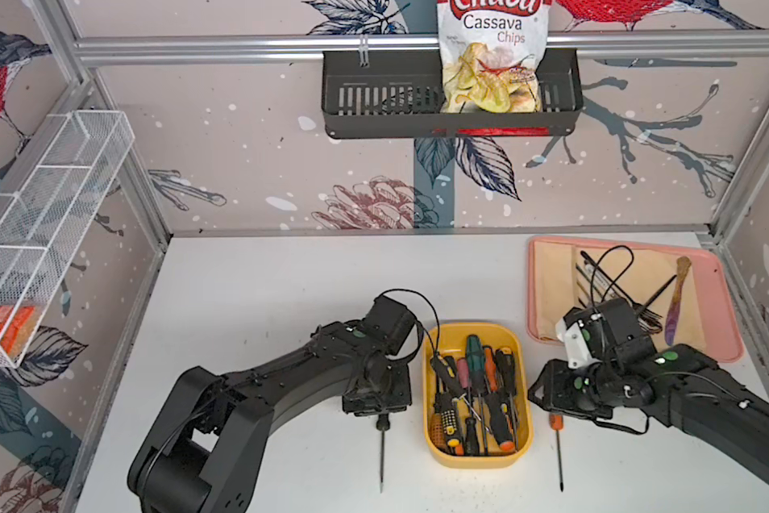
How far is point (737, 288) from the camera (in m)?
1.197
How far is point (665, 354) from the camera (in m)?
0.634
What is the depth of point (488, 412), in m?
0.937
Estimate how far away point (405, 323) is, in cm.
79.3
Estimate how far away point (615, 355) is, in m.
0.669
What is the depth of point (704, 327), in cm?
106.1
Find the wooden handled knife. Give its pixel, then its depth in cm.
(684, 262), 116.4 cm
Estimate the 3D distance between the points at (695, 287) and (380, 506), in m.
0.719
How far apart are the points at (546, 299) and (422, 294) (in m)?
0.379
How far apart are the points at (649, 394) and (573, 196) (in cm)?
70.1
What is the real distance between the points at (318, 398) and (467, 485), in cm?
37.8
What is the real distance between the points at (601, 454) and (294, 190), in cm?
77.0
